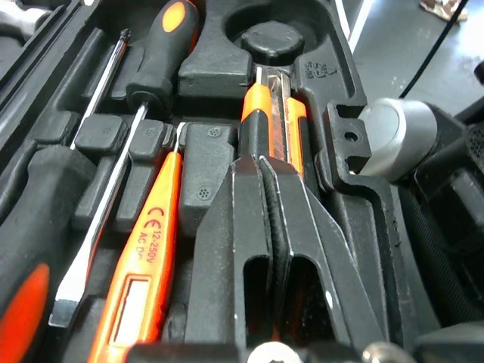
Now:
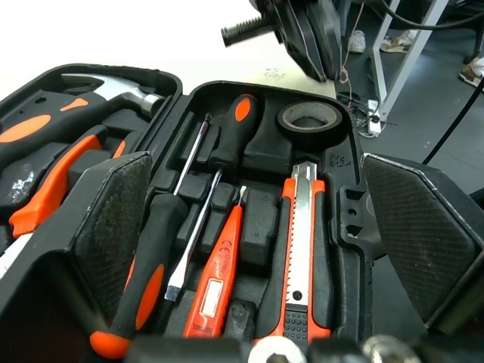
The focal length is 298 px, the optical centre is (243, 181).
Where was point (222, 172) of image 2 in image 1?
[148, 107]
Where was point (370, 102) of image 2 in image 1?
hidden
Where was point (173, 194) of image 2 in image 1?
[69, 148]
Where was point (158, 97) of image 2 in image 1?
[44, 12]
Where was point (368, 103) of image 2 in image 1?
hidden
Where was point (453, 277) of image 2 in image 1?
on the gripper
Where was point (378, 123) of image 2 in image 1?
hidden
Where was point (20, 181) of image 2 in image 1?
out of view
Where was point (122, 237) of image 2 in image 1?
on the gripper
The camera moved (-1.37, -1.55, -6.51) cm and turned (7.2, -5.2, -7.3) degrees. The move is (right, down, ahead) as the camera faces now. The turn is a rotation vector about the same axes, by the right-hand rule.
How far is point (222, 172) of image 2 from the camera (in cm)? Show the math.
Same point in image 1: (148, 107)
Lens distortion: small
Without the rotation = (148, 107) rotated by (-7.2, 5.2, 7.3) degrees = (186, 138)
Parallax in x = 186 − 222 = -36 px
Pixels from centre = 186 − 243 = -57 px
Depth = (focal length × move right − pixels from centre × move ahead) ÷ parallax = (298 × (-1.37) − (-57) × (-6.51)) ÷ (-36) = (-408.26 − 371.07) ÷ (-36) = -779.33 ÷ (-36) = 21.6 cm
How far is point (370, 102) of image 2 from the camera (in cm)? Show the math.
Same point in image 1: hidden, so can't triangulate
Estimated depth ≈ 142.3 cm
